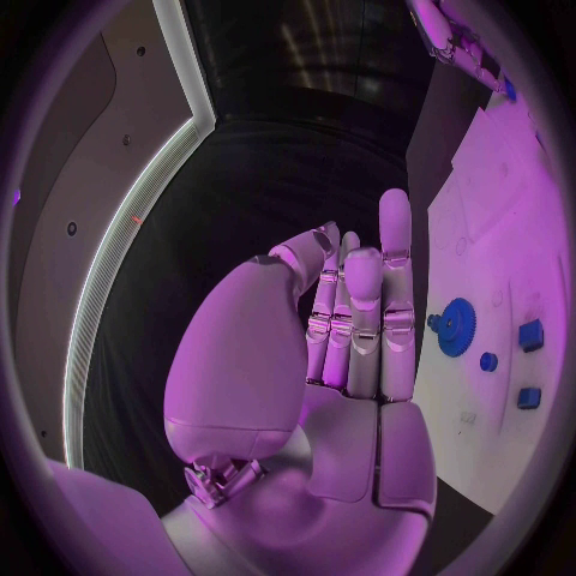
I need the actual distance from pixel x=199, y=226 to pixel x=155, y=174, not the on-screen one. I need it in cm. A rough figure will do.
~72 cm

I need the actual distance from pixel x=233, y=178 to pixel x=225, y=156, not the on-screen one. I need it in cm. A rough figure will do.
~25 cm

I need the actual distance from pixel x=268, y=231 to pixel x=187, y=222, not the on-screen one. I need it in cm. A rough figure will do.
~48 cm

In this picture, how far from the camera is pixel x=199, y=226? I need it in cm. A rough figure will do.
~71 cm

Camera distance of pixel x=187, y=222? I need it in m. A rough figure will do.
~0.74 m

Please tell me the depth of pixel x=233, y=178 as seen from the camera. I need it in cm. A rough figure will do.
~78 cm

